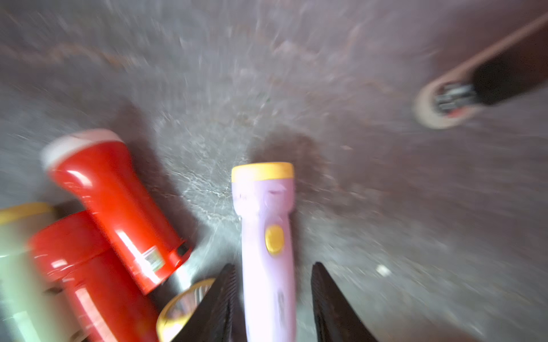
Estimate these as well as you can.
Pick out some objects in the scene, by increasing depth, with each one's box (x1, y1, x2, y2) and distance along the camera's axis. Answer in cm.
yellow round object: [156, 278, 215, 342]; 12.6 cm
yellow round object: [265, 225, 285, 256]; 12.6 cm
yellow round object: [232, 162, 294, 182]; 12.7 cm
red flashlight: [29, 211, 158, 342]; 13.6 cm
red flashlight: [42, 129, 191, 295]; 13.7 cm

